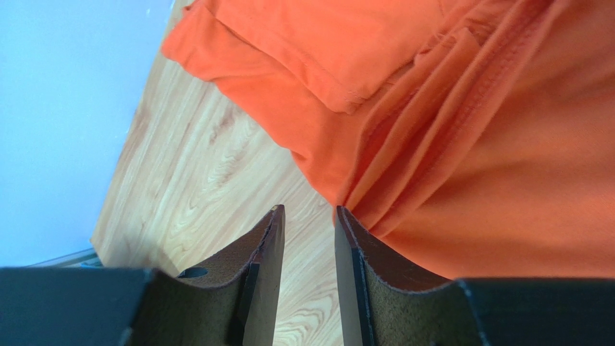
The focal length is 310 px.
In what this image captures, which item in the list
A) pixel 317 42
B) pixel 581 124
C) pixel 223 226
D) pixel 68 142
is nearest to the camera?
pixel 581 124

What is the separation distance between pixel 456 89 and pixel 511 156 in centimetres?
4.8

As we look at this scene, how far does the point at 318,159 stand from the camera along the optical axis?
224 millimetres

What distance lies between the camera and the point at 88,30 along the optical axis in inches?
11.45

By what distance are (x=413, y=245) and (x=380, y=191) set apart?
44 millimetres

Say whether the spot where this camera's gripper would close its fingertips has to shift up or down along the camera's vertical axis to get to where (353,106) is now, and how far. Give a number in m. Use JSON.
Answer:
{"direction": "up", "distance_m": 0.067}

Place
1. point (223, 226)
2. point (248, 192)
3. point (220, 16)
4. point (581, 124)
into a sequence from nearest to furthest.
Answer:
point (581, 124) < point (220, 16) < point (248, 192) < point (223, 226)

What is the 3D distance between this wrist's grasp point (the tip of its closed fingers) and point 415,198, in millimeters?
69

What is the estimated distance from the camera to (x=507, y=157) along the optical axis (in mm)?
167

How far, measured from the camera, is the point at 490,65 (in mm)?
153

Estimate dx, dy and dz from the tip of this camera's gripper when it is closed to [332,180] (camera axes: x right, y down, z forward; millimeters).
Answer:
(15, -16, 71)

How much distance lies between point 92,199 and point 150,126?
0.17 metres

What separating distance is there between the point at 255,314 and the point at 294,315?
23.9 cm

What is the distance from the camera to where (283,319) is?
0.965 ft

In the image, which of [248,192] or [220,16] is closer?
[220,16]

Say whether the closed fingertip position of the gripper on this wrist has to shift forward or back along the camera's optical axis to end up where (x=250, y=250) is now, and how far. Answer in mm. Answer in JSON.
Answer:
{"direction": "back", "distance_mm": 58}

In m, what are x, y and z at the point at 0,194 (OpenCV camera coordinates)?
(-0.355, 0.021, 0.352)

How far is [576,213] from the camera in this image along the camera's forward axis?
0.15 metres

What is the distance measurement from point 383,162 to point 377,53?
73 mm

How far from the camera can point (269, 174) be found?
0.28 meters

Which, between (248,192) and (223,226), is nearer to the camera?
(248,192)

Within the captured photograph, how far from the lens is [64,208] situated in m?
0.43

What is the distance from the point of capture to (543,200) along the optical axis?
0.526 feet

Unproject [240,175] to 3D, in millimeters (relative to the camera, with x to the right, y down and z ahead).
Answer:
(-68, -1, 301)

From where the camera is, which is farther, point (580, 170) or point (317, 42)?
point (317, 42)

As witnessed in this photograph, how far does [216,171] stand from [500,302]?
1.017 feet

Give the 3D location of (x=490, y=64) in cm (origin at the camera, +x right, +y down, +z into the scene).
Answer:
(8.8, -5.5, 15.3)
